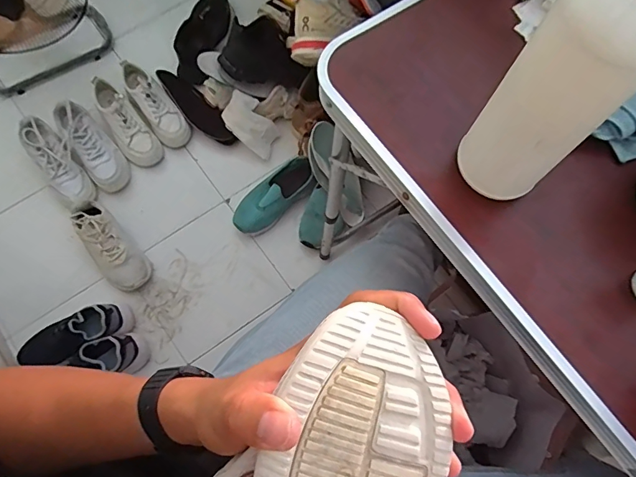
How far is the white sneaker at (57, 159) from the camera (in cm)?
104.8
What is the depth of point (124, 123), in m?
1.057
